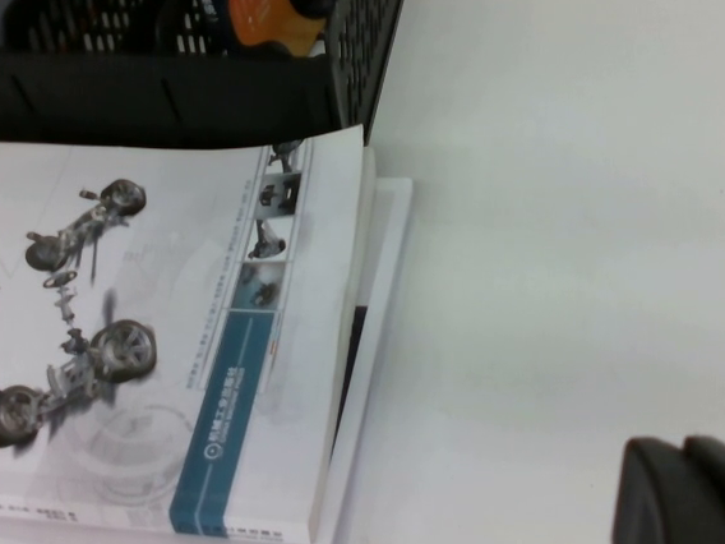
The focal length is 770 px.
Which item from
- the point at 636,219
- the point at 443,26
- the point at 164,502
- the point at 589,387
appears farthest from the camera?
the point at 443,26

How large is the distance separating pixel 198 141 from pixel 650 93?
255 millimetres

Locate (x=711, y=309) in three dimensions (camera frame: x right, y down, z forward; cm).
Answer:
(15.9, 1.7, 35.5)

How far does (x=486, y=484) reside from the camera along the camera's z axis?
12.43 inches

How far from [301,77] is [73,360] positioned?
160 mm

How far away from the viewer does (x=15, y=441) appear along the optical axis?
0.311 metres

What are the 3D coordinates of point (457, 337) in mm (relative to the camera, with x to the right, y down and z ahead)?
(44, 31, 359)

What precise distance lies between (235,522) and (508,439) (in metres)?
0.118

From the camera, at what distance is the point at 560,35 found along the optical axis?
0.487 meters

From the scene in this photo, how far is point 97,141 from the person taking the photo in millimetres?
418

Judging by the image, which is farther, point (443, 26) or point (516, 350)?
point (443, 26)

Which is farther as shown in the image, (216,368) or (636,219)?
(636,219)

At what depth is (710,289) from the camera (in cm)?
36.2

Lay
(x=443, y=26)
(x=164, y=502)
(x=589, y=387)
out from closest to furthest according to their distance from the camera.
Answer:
1. (x=164, y=502)
2. (x=589, y=387)
3. (x=443, y=26)

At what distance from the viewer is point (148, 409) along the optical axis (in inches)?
12.30

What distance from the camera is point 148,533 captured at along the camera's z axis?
300mm

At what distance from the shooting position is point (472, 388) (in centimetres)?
34.3

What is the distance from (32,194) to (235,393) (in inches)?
6.44

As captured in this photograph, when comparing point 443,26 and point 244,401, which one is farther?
point 443,26

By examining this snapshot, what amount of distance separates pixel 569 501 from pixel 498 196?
0.167 metres

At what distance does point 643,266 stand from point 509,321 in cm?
7.2

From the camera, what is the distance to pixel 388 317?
14.42 inches

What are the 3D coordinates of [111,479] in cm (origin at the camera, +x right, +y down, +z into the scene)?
(-9.6, 7.9, 29.7)
